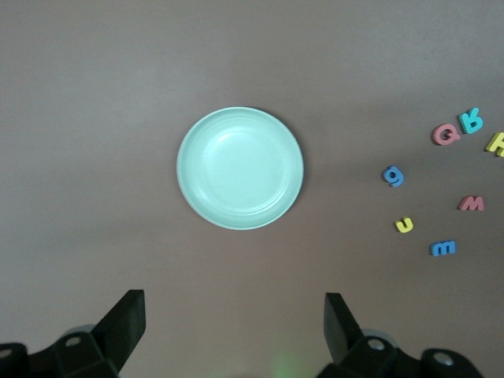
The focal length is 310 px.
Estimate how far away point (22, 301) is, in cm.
60.8
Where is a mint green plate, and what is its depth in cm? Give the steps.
Position in the image: (240, 157)
Endpoints: (177, 168), (302, 168)
Apparent size = 302 − 177 = 125 px
True size ≈ 19.9 cm
Distance from the camera = focal length × true size ÷ apparent size = 310 × 19.9 ÷ 125 = 49.4 cm
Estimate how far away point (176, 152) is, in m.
0.510
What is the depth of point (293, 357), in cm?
61.8
